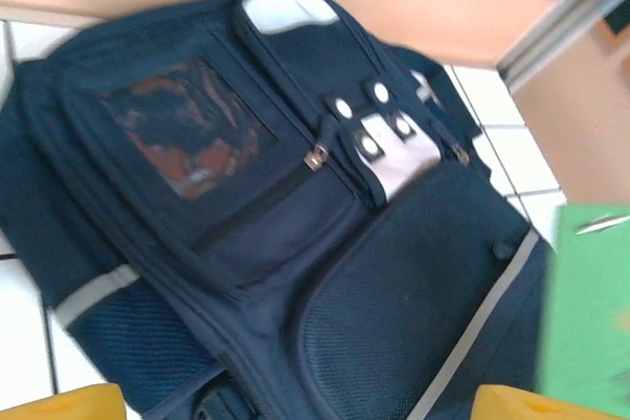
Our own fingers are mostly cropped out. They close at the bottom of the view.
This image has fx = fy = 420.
Distance from the fingertips to the backpack @ (273, 240): 6.0 in.
